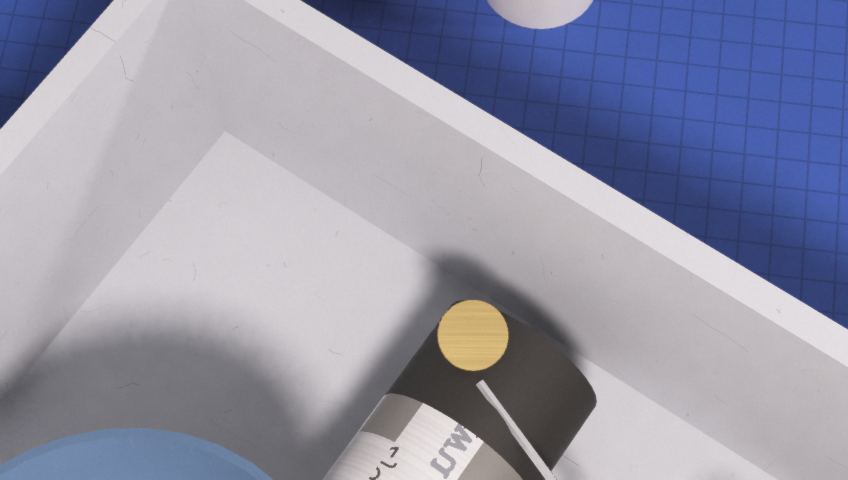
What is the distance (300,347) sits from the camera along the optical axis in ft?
2.110

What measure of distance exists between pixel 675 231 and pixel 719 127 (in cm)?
15.8

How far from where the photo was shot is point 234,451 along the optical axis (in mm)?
628

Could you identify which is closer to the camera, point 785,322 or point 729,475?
point 785,322

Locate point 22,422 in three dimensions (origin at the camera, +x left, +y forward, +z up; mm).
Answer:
(142, 633, -65)

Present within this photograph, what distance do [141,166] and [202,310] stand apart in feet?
0.192

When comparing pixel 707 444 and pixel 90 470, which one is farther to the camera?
pixel 707 444

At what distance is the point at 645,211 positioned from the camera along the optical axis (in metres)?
0.535

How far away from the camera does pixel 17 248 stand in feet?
1.901

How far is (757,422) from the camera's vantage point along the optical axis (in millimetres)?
590

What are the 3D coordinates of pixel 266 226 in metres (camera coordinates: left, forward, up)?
(0.058, 0.662, 0.005)

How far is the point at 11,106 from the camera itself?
2.255 feet

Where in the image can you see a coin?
(472,335)

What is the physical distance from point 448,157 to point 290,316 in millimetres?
112

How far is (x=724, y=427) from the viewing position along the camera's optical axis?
24.09 inches

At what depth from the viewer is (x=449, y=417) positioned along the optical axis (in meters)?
0.569

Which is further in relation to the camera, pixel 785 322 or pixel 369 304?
pixel 369 304

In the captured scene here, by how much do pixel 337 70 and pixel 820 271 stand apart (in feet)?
0.675
